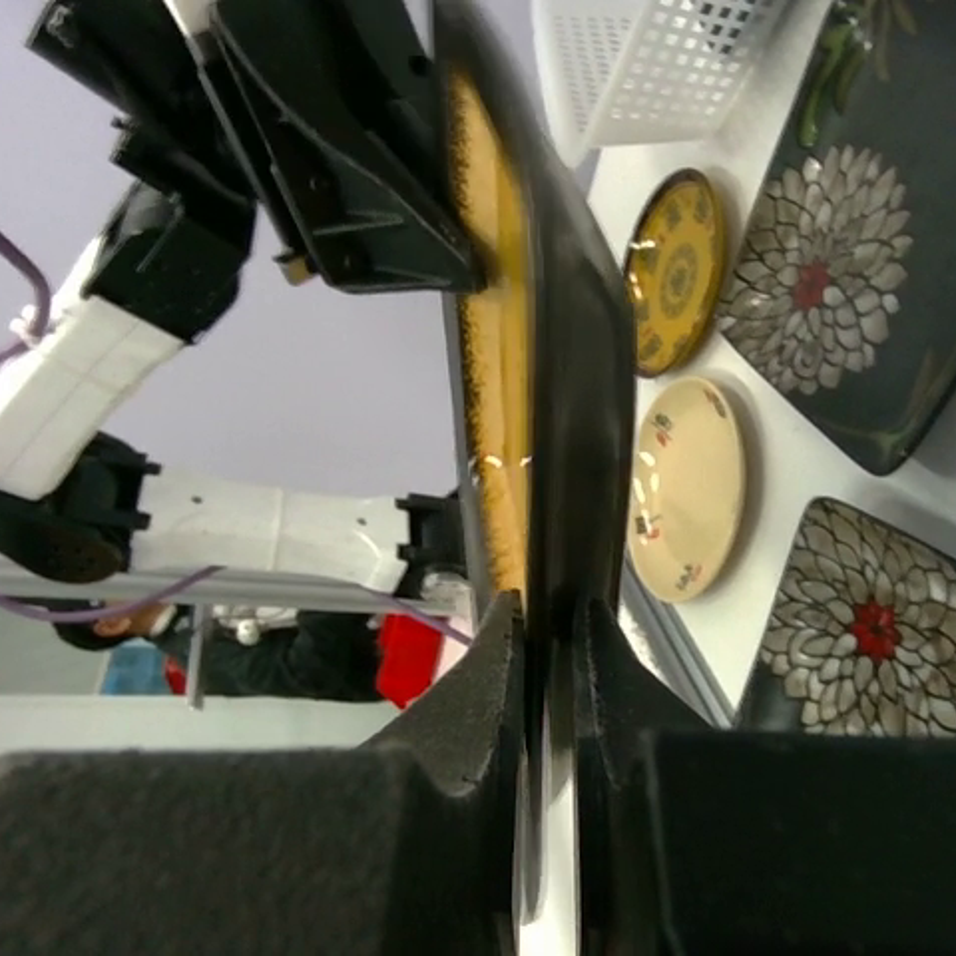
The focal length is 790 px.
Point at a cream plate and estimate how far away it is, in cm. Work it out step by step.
Pixel: (688, 467)
Opposite edges: (679, 599), (696, 377)
Apparent size = √((696 - 679)² + (599 - 377)²) = 223 px
True size ≈ 14.4 cm
Distance from the camera = focal length × true size / apparent size = 790 × 14.4 / 223 = 51.0 cm
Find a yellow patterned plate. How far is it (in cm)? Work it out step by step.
Pixel: (674, 263)
Opposite edges: (674, 174), (674, 365)
Apparent size = 365 - 174 = 191 px
True size ≈ 14.1 cm
Distance from the camera = focal length × true size / apparent size = 790 × 14.1 / 191 = 58.3 cm
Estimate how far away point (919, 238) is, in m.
0.345
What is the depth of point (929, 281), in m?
0.335
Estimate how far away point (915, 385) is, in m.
0.334
